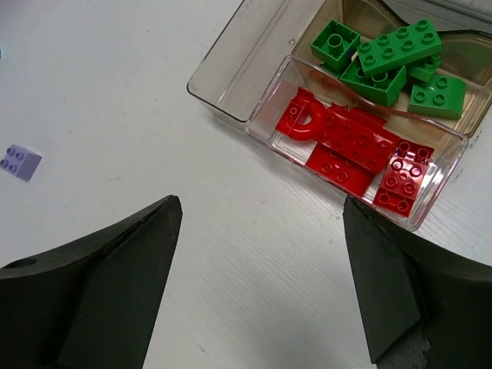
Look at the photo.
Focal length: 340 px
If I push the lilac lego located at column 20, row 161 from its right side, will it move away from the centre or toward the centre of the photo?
Away from the centre.
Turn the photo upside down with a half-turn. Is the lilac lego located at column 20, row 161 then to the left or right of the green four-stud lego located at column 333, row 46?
Right.
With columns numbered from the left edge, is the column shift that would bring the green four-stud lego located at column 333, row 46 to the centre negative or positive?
Negative.
